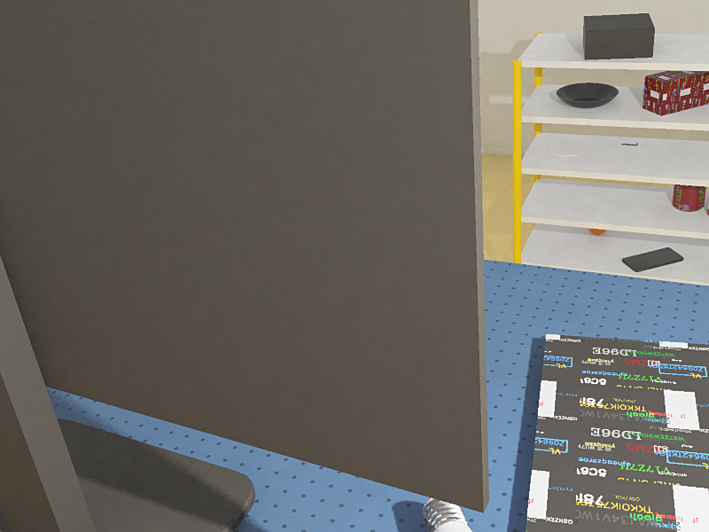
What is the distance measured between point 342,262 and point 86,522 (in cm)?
32.3

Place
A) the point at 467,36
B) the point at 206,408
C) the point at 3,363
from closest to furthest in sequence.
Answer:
the point at 467,36
the point at 206,408
the point at 3,363

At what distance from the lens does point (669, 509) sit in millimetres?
540

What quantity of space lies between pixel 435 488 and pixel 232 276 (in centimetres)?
14.0

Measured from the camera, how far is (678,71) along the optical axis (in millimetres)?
1904

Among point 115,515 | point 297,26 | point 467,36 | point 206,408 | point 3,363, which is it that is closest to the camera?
point 467,36

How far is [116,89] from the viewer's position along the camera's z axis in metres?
0.368

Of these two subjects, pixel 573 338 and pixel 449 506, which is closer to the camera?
pixel 449 506

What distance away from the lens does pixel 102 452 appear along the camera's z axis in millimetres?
650

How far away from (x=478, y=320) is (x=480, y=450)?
70 millimetres

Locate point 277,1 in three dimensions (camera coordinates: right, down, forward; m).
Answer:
(-0.029, -0.098, 0.309)

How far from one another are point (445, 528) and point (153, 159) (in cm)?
29.4

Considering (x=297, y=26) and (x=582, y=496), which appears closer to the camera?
(x=297, y=26)

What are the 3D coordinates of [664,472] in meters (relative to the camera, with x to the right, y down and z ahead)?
(0.212, 0.141, 0.568)

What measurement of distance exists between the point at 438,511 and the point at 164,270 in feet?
0.811

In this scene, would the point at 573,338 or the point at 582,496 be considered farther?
the point at 573,338

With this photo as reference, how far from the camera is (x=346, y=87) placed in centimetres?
31.4

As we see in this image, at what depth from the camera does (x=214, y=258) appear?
1.283 feet

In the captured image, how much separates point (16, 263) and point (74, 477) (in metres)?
0.161

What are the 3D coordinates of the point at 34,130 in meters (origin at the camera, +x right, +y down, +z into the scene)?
(-0.156, -0.066, 0.406)

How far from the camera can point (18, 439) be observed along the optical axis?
507mm

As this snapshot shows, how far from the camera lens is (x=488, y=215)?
274.5cm

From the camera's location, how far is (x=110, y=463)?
25.12 inches
